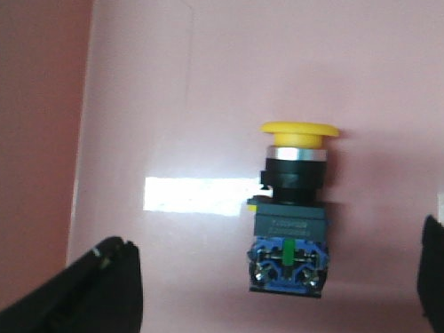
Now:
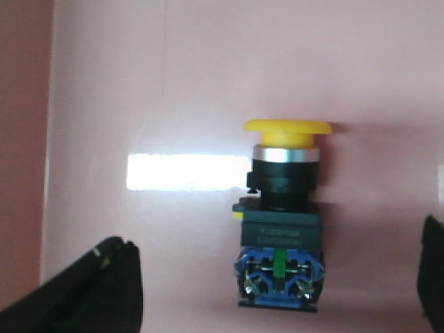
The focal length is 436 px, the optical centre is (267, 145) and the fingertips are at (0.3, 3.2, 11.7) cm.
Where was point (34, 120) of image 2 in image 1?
[68, 125]
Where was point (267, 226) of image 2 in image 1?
[278, 218]
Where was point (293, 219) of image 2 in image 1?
[301, 212]
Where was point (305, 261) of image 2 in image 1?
[311, 251]
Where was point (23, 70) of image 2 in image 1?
[61, 78]
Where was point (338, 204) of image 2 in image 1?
[342, 204]
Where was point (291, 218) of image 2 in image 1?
[300, 211]
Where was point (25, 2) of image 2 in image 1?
[65, 16]
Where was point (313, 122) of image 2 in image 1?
[322, 126]
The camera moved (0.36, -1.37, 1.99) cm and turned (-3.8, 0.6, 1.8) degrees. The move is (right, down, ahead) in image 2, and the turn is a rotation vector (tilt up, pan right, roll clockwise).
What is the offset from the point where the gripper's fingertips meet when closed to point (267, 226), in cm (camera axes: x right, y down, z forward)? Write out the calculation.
Match in image 1: (278, 218)
Lens distortion: small
Without the rotation = (278, 218) rotated by (3.8, -0.6, -1.8) degrees = (275, 188)
Parallax in y = 188 - 226 = -38 px
Pixels from centre = 188 - 145 = 43 px
Depth = (focal length × move down - pixels from centre × move ahead) / parallax = (436 × (-1.37) - 43 × 1.99) / (-38) = (-597.32 - 85.57) / (-38) = -682.89 / (-38) = 18.0 cm
Right of the camera = (x - centre x) × depth / focal length = (267 - 267) × 18.0 / 436 = 0.0 cm
Down from the camera = (y - centre y) × depth / focal length = (226 - 145) × 18.0 / 436 = 3.3 cm
From the fingertips = (right, down, depth) - fingertips = (0.0, 3.3, 18.0) - (0.3, 3.2, 11.7) = (-0.3, 0.1, 6.3) cm
Is that point where the fingertips would close? no
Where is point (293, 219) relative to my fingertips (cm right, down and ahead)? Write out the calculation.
Match in image 1: (301, 212)
Lens distortion: small
Without the rotation = (301, 212) rotated by (3.8, -0.6, -1.8) degrees = (298, 182)
Parallax in y = 182 - 219 = -37 px
Pixels from centre = 182 - 145 = 37 px
Depth = (focal length × move down - pixels from centre × move ahead) / parallax = (436 × (-1.37) - 37 × 1.99) / (-37) = (-597.32 - 73.63) / (-37) = -670.95 / (-37) = 18.1 cm
Right of the camera = (x - centre x) × depth / focal length = (293 - 267) × 18.1 / 436 = 1.1 cm
Down from the camera = (y - centre y) × depth / focal length = (219 - 145) × 18.1 / 436 = 3.1 cm
From the fingertips = (right, down, depth) - fingertips = (1.1, 3.1, 18.1) - (0.3, 3.2, 11.7) = (0.8, -0.1, 6.4) cm
Is that point where the fingertips would close? no
